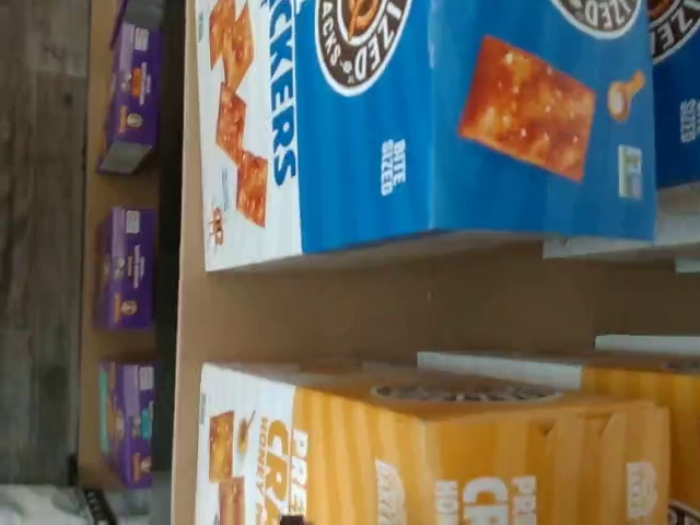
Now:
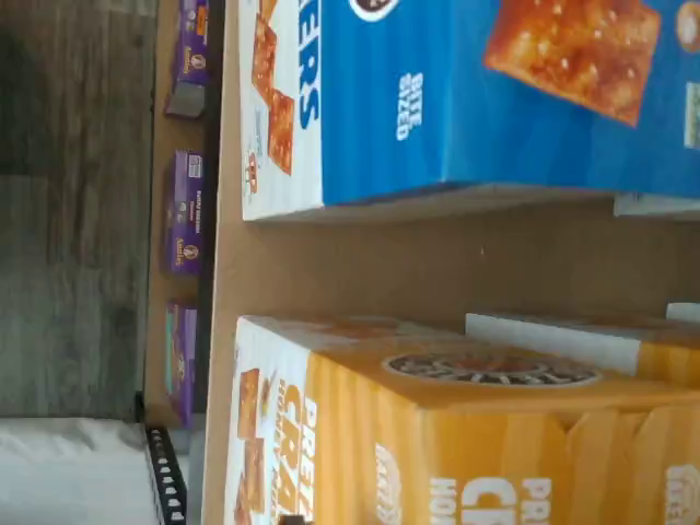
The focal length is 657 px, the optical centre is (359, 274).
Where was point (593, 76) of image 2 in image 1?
[546, 142]
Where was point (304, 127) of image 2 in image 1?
[280, 184]
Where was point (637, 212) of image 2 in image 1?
[563, 254]
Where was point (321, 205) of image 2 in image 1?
[299, 252]
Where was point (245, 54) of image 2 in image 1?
[207, 117]
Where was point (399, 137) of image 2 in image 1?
[383, 192]
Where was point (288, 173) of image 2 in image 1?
[261, 225]
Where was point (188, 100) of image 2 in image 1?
[124, 157]
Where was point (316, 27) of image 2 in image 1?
[291, 98]
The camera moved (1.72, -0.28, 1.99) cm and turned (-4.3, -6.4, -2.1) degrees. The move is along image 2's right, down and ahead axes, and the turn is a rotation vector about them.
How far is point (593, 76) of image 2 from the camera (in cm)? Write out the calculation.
In image 1: (546, 142)
Lens distortion: small
Corrected for the turn = (546, 142) rotated by (4.3, 6.4, 2.1) degrees = (639, 92)
Shift in x = 639 - 593 = 46 px
Pixels from centre = 639 - 359 = 280 px
Depth = (focal length · move right - pixels from centre · move ahead) / shift = (657 · 1.72 - 280 · 1.99) / 46 = (1130.04 - 557.2) / 46 = 572.84 / 46 = 12.5 cm
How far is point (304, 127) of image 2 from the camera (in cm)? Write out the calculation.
In image 1: (280, 184)
Lens distortion: small
Corrected for the turn = (280, 184) rotated by (4.3, 6.4, 2.1) degrees = (357, 132)
Shift in x = 357 - 304 = 53 px
Pixels from centre = 357 - 359 = -2 px
Depth = (focal length · move right - pixels from centre · move ahead) / shift = (657 · 1.72 - (-2) · 1.99) / 53 = (1130.04 - (-3.98)) / 53 = 1134.02 / 53 = 21.4 cm
